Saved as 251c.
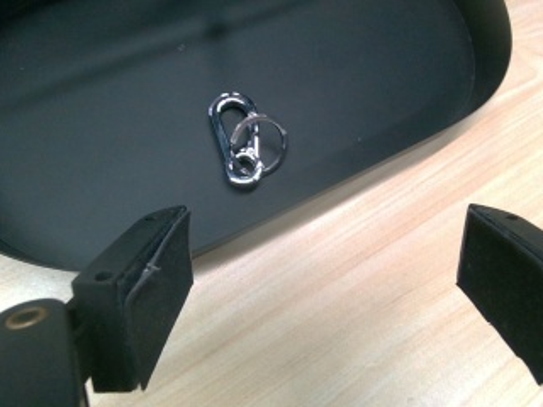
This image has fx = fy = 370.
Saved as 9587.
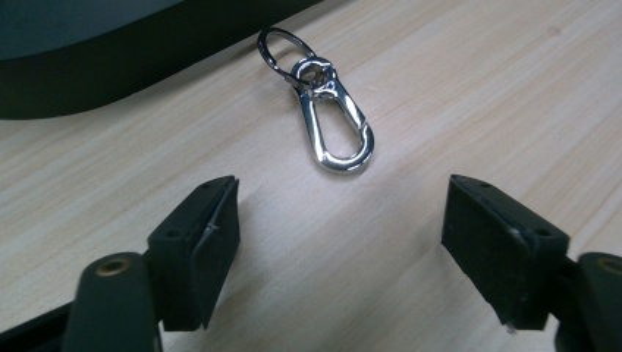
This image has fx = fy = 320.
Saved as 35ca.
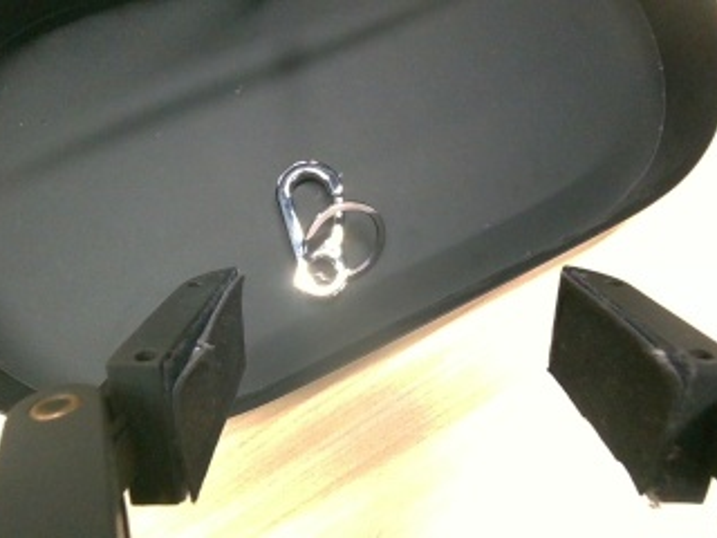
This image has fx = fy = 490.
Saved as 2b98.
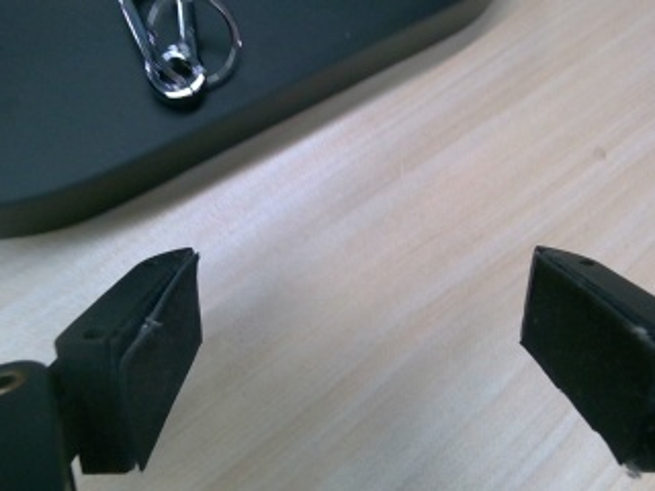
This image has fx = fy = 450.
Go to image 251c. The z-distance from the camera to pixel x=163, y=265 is 8.0 cm.
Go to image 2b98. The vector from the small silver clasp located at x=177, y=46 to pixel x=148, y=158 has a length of 5.1 cm.
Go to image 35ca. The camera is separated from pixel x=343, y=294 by 17.3 cm.
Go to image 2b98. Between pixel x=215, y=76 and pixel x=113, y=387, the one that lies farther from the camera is pixel x=215, y=76.
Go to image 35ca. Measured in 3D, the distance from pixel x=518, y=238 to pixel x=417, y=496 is 10.2 cm.
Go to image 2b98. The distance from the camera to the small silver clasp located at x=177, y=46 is 14.5 cm.
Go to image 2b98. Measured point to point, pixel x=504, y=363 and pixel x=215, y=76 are 14.4 cm apart.
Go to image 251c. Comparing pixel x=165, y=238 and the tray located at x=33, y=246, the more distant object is the tray located at x=33, y=246.
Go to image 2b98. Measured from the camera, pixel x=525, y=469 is 15.5 cm away.
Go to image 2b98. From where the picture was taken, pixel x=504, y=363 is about 16.1 cm away.
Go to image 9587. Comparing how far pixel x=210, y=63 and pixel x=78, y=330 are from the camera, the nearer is pixel x=78, y=330.
